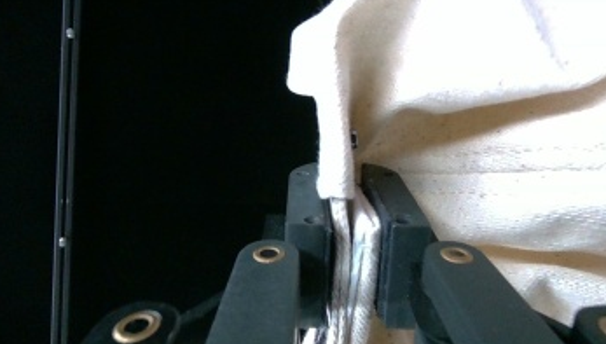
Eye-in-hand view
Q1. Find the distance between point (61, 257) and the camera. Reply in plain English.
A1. The camera sees point (61, 257) at a depth of 36.4 inches.

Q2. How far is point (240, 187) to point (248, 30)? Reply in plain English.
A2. The real-world distance between point (240, 187) and point (248, 30) is approximately 16.1 inches.

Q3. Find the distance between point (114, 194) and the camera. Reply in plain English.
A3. Relative to the camera, point (114, 194) sits at a depth of 37.5 inches.

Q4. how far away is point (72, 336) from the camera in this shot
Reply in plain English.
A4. Point (72, 336) has a depth from the camera of 37.7 inches.

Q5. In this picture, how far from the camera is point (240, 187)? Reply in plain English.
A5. Point (240, 187) appears at a camera distance of 40.7 inches.

